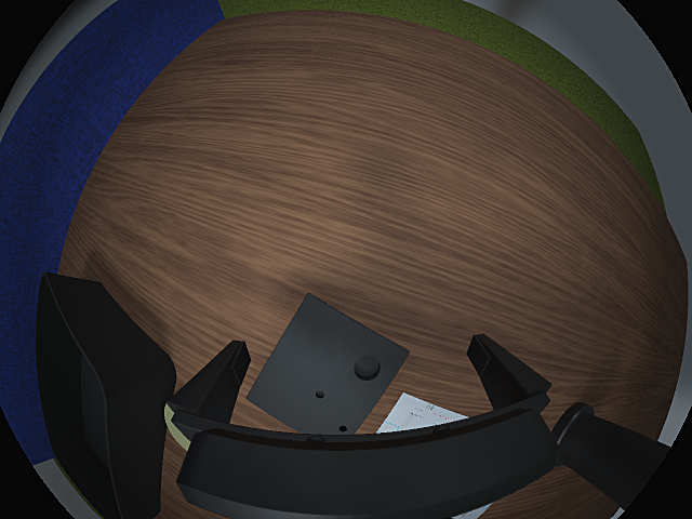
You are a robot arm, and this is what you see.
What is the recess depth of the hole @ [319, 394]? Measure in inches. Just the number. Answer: 0.2
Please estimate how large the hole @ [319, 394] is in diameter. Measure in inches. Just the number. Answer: 0.3
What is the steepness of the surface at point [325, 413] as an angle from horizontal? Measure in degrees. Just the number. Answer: 0
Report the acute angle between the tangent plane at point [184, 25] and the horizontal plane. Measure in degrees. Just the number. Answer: 90
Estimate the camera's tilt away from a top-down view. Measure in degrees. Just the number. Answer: 10
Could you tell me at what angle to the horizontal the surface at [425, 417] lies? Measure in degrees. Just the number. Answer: 0
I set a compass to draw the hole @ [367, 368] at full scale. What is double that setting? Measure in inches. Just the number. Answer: 0.8
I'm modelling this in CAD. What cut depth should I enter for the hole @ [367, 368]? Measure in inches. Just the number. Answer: 0.4
